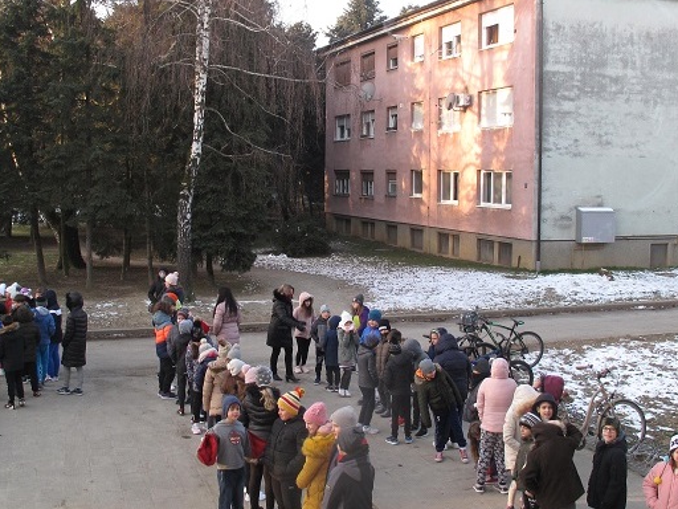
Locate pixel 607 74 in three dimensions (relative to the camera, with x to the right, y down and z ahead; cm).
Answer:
(914, -612, 2950)

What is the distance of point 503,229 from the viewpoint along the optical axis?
3051 cm

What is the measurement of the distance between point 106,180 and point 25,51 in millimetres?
4186

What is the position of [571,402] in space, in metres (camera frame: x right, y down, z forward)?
(3.37, 2.15, 12.59)

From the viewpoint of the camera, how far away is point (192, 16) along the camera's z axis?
2299 cm

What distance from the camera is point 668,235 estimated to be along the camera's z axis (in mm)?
30739

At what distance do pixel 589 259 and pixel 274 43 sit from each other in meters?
13.3

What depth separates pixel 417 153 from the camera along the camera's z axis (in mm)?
36698

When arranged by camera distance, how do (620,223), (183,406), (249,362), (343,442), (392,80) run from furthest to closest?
1. (392,80)
2. (620,223)
3. (249,362)
4. (183,406)
5. (343,442)

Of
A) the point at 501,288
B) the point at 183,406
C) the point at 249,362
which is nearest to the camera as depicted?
the point at 183,406

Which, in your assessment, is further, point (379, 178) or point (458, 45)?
point (379, 178)

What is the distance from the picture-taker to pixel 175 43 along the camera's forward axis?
22.4 m

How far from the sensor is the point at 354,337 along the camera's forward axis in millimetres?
12803

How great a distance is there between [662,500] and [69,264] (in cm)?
2298

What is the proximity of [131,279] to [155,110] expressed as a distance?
5.52m

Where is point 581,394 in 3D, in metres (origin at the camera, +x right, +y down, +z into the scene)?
(3.69, 2.12, 13.16)

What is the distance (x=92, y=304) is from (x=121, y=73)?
6.24m

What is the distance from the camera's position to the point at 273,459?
7670 mm

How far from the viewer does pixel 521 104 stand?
2930cm

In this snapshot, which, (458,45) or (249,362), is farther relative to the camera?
(458,45)

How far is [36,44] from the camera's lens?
23.2 metres

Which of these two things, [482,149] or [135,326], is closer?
[135,326]

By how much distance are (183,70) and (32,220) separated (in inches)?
246
